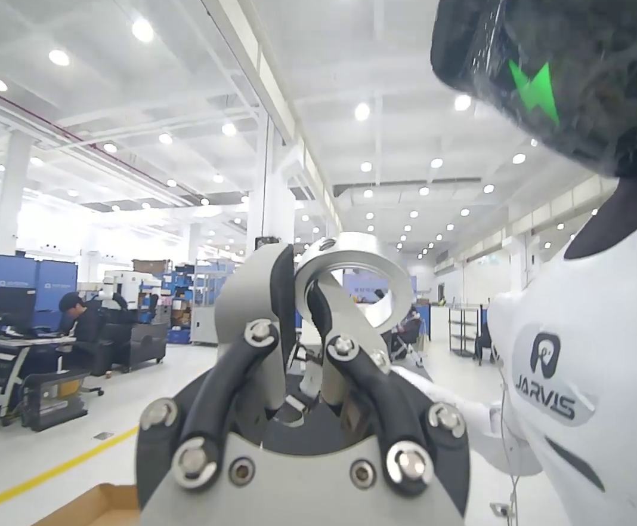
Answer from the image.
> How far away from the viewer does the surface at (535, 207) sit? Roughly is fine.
about 7.1 m
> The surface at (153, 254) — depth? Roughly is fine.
about 6.8 m
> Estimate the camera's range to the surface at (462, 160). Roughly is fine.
about 5.9 m
